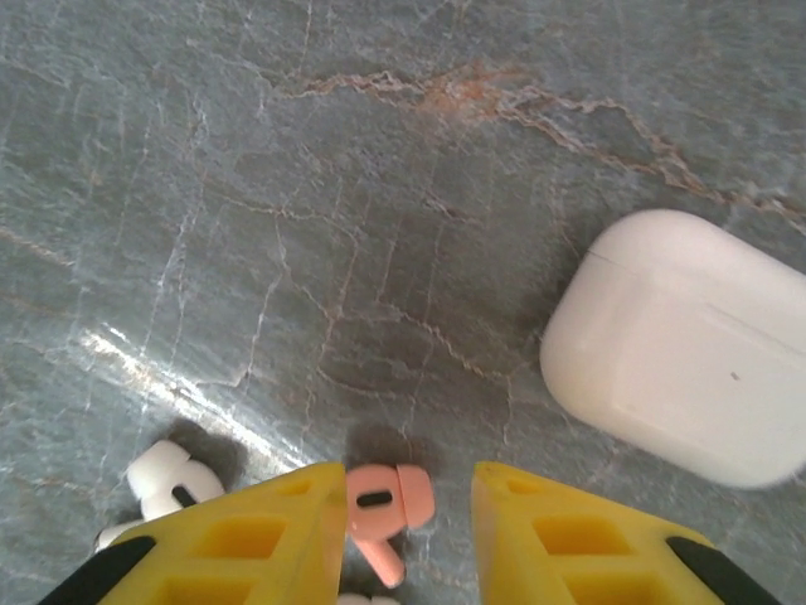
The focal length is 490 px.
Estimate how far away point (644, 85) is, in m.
0.10
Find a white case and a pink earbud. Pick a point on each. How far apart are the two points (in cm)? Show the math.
White case: pixel (673, 349), depth ≈ 8.8 cm
Pink earbud: pixel (391, 498), depth ≈ 10.8 cm
Difference in the image plane ≈ 6.2 cm
Depth difference = 10.8 - 8.8 = 2.0 cm
Straight-line distance = √(difference in the image plane² + depth difference²) = √(6.2² + 2.0²) = 6.5 cm
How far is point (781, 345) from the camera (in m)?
0.09
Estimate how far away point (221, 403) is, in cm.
10.8
